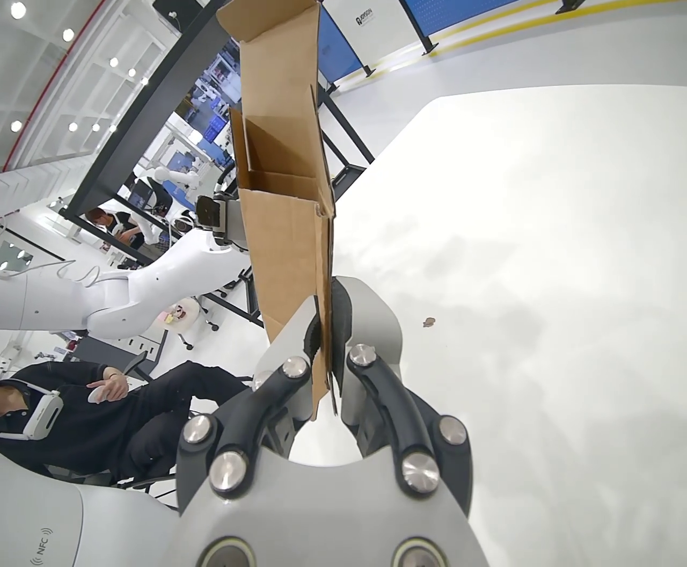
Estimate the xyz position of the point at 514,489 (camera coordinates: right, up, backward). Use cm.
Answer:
(12.6, -14.8, -16.8)

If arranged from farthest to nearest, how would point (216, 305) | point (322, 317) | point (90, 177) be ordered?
point (216, 305), point (90, 177), point (322, 317)

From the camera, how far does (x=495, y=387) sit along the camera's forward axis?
0.690ft

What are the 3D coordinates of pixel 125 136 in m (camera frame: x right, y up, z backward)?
(-0.566, 0.379, -0.673)

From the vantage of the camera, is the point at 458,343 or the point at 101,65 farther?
the point at 101,65

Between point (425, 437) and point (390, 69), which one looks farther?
point (390, 69)

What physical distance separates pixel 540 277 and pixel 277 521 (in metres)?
0.28

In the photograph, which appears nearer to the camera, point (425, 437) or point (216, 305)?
point (425, 437)

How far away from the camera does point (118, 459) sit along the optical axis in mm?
868

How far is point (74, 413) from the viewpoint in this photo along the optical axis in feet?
2.68

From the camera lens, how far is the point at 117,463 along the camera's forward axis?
0.86 meters

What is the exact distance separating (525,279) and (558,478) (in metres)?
0.16

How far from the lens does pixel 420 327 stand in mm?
288

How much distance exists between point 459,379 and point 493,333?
0.174ft

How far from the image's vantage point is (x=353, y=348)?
0.09m

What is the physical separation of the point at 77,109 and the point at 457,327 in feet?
21.95

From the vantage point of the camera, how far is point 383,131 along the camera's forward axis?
1862mm

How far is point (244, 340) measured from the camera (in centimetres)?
160.7

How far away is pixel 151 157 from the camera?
3.17 meters

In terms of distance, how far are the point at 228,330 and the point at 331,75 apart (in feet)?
10.29

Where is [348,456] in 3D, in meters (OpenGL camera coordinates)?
(0.014, -0.185, -0.263)

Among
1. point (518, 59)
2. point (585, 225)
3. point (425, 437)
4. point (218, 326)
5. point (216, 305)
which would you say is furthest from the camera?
point (216, 305)

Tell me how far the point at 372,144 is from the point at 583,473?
6.656 feet
